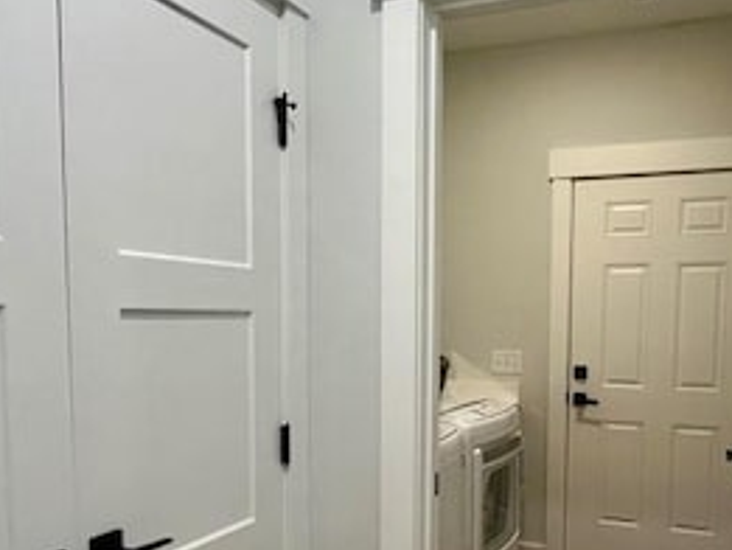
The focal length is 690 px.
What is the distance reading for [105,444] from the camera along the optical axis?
4.05ft

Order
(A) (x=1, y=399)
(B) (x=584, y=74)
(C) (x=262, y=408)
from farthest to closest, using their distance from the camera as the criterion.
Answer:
(B) (x=584, y=74)
(C) (x=262, y=408)
(A) (x=1, y=399)

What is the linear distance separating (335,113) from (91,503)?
3.45 ft

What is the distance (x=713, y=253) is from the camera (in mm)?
3241

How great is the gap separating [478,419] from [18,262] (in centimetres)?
207

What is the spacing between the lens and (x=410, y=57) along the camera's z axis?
1.67m

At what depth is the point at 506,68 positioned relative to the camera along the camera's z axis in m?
3.73

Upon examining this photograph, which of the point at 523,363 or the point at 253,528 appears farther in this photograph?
the point at 523,363

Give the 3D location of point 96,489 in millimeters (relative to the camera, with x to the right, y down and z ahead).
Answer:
(-462, 387, 1214)

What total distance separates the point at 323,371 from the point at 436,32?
868 millimetres

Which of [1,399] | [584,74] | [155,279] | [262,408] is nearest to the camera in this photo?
[1,399]

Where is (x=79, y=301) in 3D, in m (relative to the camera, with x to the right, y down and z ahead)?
(-0.47, 0.06, 1.21)

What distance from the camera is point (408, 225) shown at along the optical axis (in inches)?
64.6

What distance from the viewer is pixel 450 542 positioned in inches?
88.2

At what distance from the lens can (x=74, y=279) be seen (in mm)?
1203

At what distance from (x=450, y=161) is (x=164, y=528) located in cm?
288

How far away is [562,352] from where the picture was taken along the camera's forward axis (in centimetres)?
354

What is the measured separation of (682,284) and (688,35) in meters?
1.17

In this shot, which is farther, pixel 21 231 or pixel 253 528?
pixel 253 528

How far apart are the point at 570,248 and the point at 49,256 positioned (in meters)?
2.87

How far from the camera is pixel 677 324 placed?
10.8ft

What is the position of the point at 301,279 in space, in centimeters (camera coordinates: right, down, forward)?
(-15, 3, 175)

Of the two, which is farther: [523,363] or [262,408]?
[523,363]
